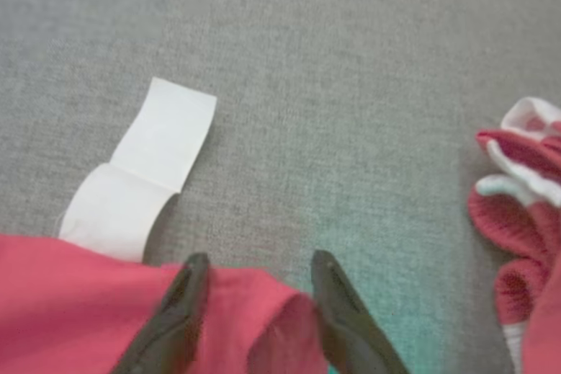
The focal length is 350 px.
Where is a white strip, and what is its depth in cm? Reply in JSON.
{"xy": [127, 189], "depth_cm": 10.7}
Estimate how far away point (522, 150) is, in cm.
10.6
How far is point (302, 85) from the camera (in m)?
0.13
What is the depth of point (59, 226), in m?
0.11
